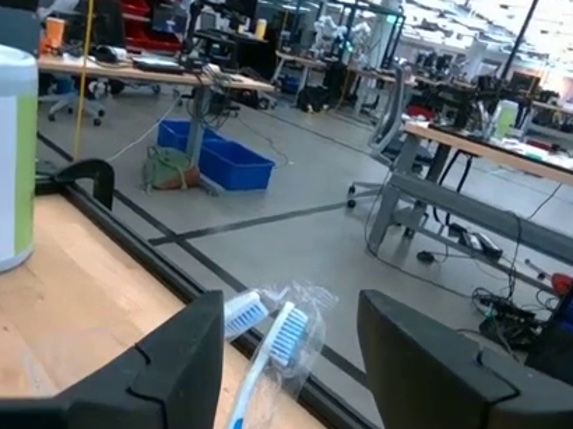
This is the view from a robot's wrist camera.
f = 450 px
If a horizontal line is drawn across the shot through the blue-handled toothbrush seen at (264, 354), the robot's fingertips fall above it.
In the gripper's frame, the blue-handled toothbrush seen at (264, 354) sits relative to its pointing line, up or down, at 0.09 m down.
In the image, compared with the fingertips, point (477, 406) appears lower.
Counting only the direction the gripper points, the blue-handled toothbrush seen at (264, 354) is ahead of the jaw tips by 0.11 m.
